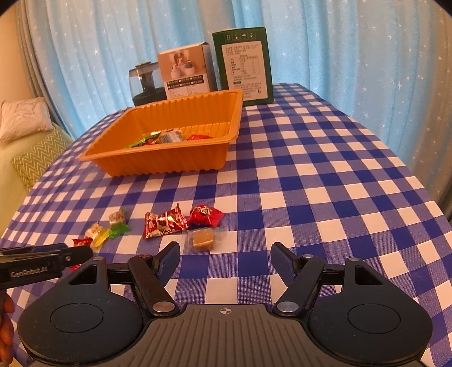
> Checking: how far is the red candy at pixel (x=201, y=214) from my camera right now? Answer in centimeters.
22.1 centimeters
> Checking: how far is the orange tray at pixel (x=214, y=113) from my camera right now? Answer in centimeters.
41.3 centimeters
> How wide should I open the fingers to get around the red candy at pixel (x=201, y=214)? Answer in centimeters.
2.1 centimeters
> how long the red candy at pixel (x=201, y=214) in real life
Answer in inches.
1.4 inches
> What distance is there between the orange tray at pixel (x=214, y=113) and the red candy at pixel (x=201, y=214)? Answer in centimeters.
26.9 centimeters
